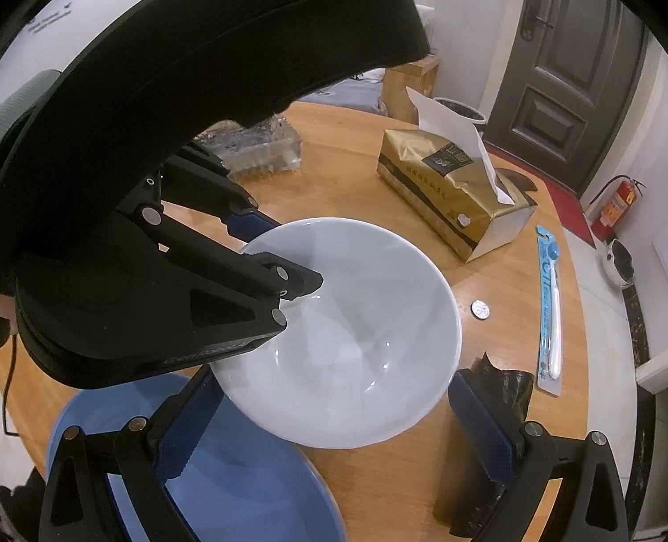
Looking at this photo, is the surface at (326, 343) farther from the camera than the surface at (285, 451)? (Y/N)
Y

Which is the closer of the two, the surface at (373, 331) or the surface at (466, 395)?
surface at (466, 395)

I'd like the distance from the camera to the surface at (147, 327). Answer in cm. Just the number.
4.5

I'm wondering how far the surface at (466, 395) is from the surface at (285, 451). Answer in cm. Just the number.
9.4

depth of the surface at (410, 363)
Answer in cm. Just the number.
12.8

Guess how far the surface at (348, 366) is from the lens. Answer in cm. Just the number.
14.7

